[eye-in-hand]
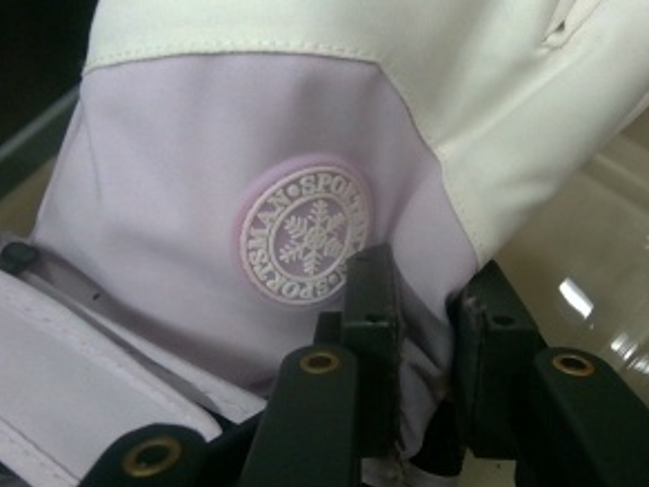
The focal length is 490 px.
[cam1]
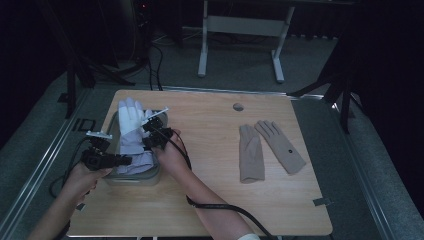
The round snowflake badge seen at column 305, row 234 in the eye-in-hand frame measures 0.7 inches across.
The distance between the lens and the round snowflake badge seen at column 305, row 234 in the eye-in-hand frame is 3.3 inches.
